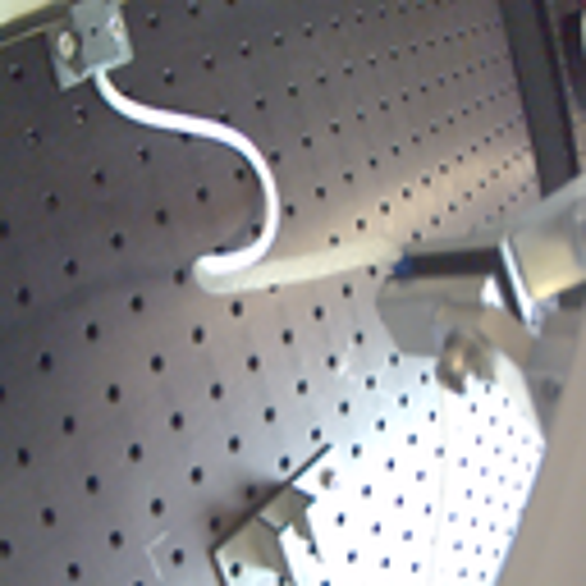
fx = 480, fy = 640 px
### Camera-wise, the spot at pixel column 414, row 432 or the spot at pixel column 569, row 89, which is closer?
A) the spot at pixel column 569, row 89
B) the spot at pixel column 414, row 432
B

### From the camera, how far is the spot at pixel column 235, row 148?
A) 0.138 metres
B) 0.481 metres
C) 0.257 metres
C

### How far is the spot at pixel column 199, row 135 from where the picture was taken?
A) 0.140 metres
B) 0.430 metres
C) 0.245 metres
C

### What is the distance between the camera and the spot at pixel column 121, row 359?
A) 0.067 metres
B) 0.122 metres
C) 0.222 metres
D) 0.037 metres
C

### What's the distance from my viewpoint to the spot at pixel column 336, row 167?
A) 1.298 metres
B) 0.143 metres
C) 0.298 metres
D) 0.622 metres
C

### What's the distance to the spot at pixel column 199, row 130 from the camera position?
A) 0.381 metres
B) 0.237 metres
B

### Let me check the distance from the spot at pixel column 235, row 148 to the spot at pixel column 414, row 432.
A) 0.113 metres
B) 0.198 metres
B

